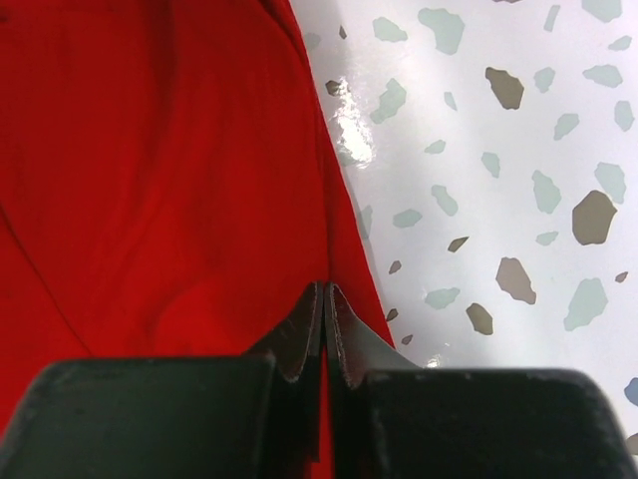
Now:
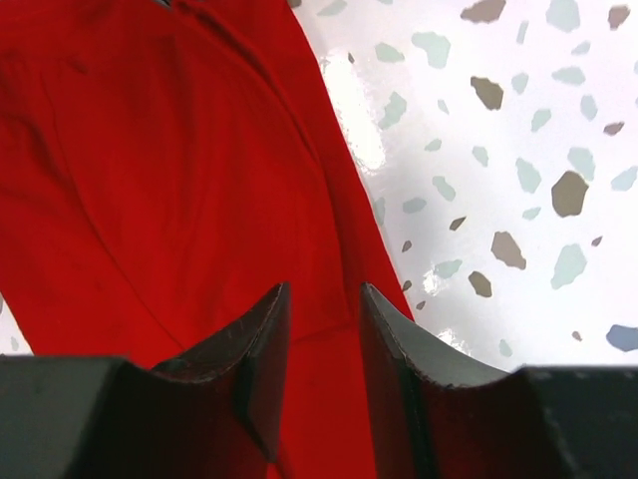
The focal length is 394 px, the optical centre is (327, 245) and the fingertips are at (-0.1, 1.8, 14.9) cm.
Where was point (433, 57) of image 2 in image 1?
[442, 39]
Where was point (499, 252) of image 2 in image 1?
[505, 282]
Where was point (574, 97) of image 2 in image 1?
[608, 102]
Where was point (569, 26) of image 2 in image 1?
[608, 15]
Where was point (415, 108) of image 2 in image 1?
[416, 100]
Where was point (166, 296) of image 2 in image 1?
[95, 310]
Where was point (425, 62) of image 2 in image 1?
[432, 45]
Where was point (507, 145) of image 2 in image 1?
[524, 153]
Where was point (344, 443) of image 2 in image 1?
out of view
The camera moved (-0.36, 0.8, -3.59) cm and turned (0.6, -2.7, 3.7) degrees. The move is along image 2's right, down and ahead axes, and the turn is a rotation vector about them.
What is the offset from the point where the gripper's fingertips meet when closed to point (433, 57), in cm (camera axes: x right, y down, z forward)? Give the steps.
Match in image 1: (442, 39)
Lens distortion: small
Corrected for the turn = (442, 39) rotated by (-0.6, 2.7, -3.7) degrees = (448, 34)
Parallax in y = 34 - 57 = -23 px
Pixels from centre = 34 - 245 = -211 px
Depth = (focal length * move down - pixels from centre * move ahead) / parallax = (394 * 0.8 - (-211) * (-3.59)) / (-23) = (315.2 - 757.49) / (-23) = -442.29 / (-23) = 19.2 cm
Right of the camera = (x - centre x) * depth / focal length = (433 - 327) * 19.2 / 394 = 5.2 cm
Down from the camera = (y - centre y) * depth / focal length = (57 - 245) * 19.2 / 394 = -9.2 cm
From the fingertips = (right, down, depth) - fingertips = (5.2, -9.2, 19.2) - (-0.1, 1.8, 14.9) = (5.3, -11.0, 4.3) cm
Between the fingers? no
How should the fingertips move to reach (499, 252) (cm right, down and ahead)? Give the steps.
Match in image 1: (505, 282)
Lens distortion: small
Corrected for the turn = (505, 282) rotated by (-0.6, 2.7, -3.7) degrees = (530, 275)
Parallax in x = 530 - 499 = 31 px
Pixels from centre = 530 - 327 = 203 px
Depth = (focal length * move right - pixels from centre * move ahead) / parallax = (394 * (-0.36) - 203 * (-3.59)) / 31 = (-141.84 - (-728.77)) / 31 = 586.93 / 31 = 18.9 cm
Right of the camera ≈ 8.4 cm
Down from the camera ≈ 0.3 cm
From the fingertips = (right, down, depth) - fingertips = (8.4, 0.3, 18.9) - (-0.1, 1.8, 14.9) = (8.5, -1.5, 4.0) cm
Between the fingers? no
